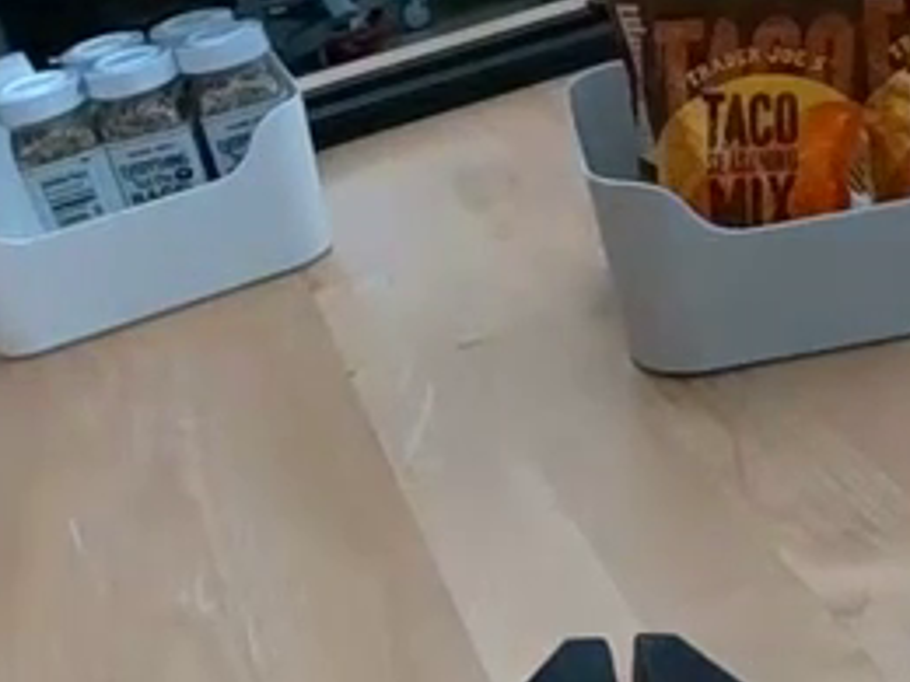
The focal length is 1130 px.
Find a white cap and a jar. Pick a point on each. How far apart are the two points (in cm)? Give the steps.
White cap: pixel (36, 96), depth ≈ 52.8 cm
Jar: pixel (145, 131), depth ≈ 54.9 cm
Difference across the image ≈ 4.6 cm
Depth difference = 54.9 − 52.8 = 2.1 cm
Straight-line distance = √(difference across the image² + depth difference²) = √(4.6² + 2.1²) = 5.1 cm
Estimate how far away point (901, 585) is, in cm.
31.7
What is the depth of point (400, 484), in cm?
40.6
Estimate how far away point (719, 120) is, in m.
0.403
